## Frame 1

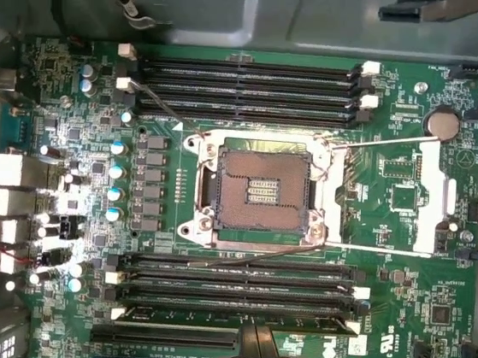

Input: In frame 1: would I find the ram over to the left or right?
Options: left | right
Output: right
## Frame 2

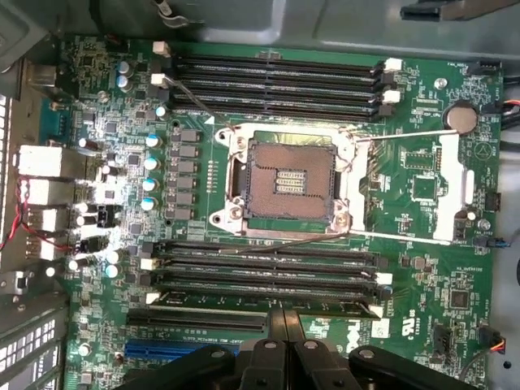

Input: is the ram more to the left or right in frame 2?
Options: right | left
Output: right
